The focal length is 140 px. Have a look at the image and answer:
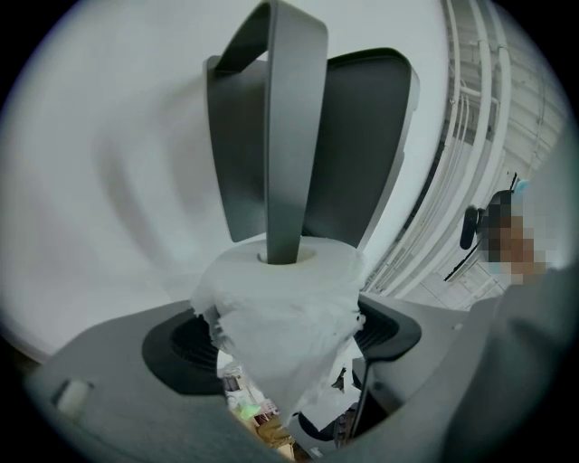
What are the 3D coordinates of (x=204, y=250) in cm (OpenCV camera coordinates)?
(-12.0, 2.7, 17.2)

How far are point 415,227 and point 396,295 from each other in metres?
0.983

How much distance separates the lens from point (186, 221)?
138 millimetres

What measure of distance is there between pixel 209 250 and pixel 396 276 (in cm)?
209.9

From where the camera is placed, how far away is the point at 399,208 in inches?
23.83

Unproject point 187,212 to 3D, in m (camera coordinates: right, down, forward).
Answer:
(-0.116, -0.021, 0.133)

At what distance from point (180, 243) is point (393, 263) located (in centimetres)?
202.3

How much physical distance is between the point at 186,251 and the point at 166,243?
0.030m

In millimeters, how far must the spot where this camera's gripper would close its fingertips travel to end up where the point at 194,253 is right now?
153

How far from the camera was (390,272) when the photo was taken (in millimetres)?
1558

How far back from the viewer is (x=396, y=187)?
389 mm

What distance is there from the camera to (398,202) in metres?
0.509

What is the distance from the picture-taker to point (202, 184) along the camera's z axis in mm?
129

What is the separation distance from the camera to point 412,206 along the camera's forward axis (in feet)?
3.351

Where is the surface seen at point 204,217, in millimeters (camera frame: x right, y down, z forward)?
(-103, -16, 149)

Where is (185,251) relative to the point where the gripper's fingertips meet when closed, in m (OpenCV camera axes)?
(-0.147, -0.025, 0.046)

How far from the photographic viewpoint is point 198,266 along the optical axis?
0.590 feet

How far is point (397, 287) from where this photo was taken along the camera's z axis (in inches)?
59.20

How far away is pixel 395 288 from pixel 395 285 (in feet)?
0.448

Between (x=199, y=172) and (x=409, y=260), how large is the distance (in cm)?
198.3
